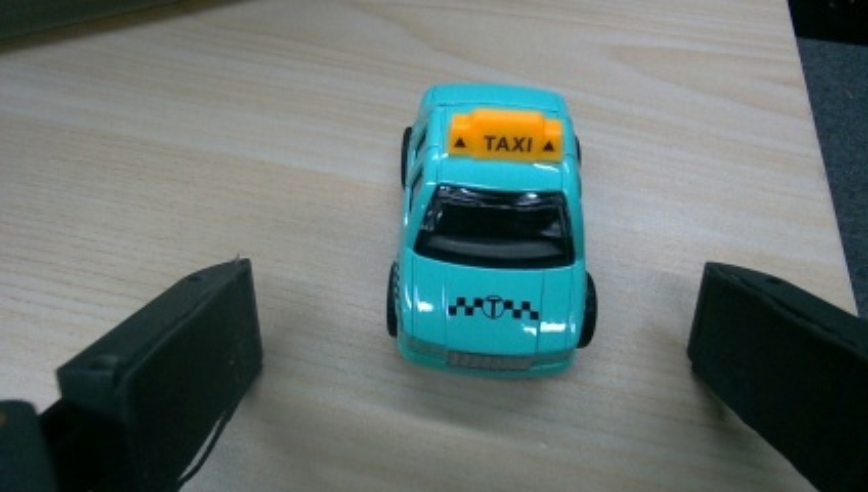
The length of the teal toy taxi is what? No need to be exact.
~6 cm
